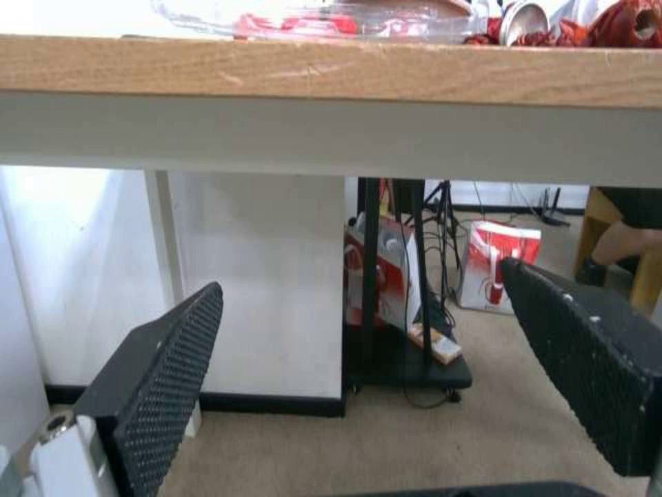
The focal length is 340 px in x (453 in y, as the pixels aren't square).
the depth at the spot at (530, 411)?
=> 107.0 centimeters
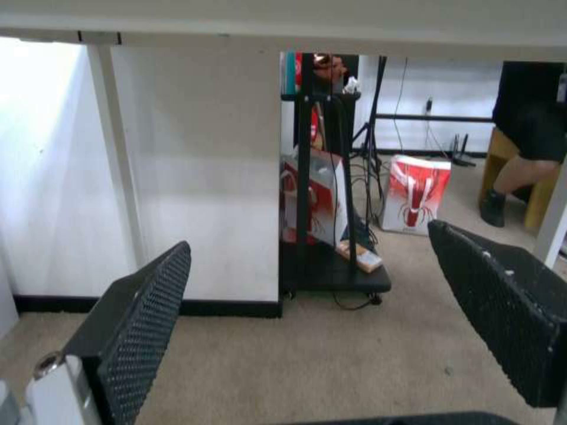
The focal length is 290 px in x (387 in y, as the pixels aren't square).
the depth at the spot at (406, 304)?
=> 109.5 centimeters
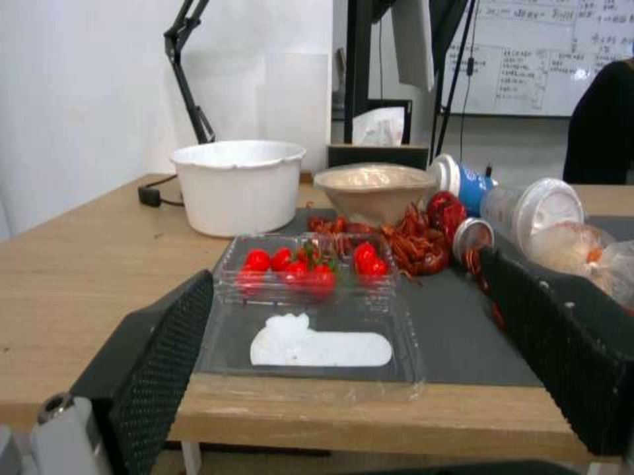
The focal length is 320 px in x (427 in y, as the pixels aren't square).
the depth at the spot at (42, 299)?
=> 34.9 centimeters
